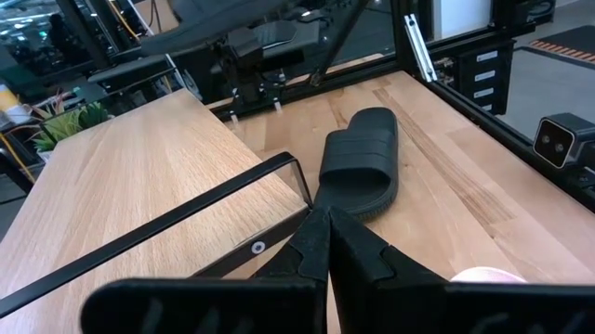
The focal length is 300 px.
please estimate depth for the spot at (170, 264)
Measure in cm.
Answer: 15.8 cm
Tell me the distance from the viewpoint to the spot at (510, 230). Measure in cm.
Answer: 29.8 cm
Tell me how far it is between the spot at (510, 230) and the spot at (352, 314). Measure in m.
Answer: 0.299 m
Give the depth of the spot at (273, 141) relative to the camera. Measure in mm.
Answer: 606 mm
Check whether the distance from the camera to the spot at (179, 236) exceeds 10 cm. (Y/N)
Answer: Y
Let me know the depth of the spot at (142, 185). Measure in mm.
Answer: 248 mm
